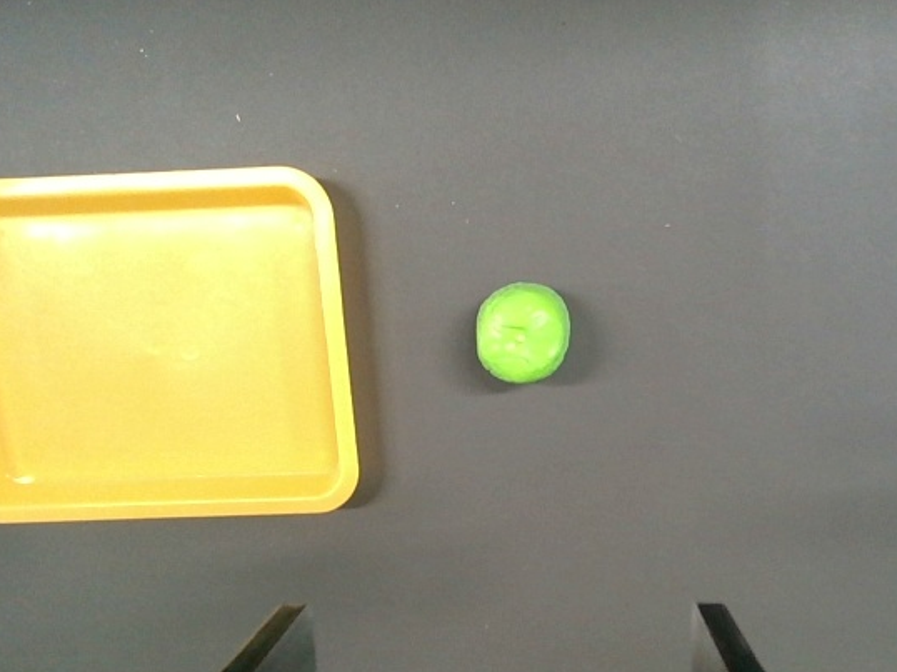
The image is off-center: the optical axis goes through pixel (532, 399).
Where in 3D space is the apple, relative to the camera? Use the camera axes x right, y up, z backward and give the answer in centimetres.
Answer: (-0.5, 4.4, -44.6)
